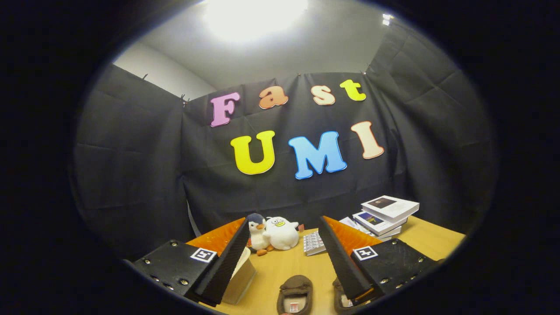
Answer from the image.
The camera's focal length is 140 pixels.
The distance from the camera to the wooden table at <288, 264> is 0.410 m.
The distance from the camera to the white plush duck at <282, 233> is 0.547 m.
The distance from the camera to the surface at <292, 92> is 1.006 m.
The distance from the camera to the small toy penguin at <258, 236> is 0.545 m.
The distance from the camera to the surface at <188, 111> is 1.022 m.
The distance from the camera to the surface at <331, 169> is 0.892 m.
